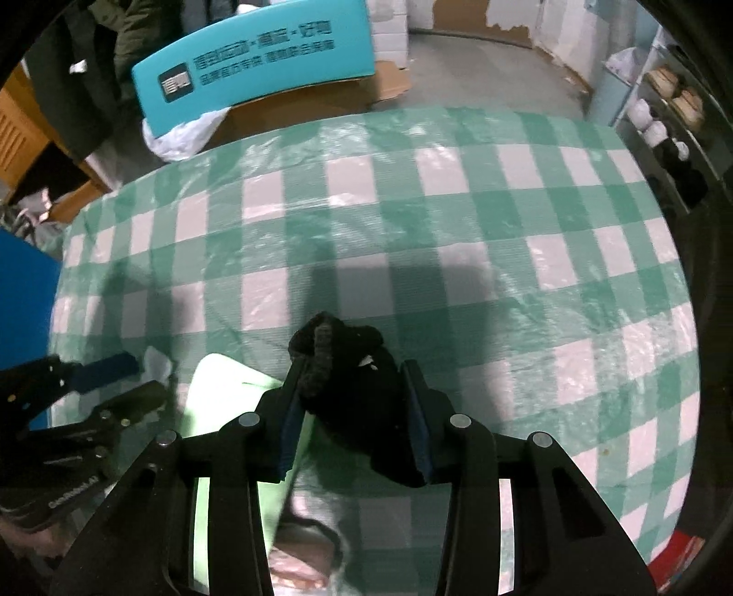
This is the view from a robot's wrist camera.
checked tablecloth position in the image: (458, 284)
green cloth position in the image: (220, 380)
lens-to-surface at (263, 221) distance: 172 mm.
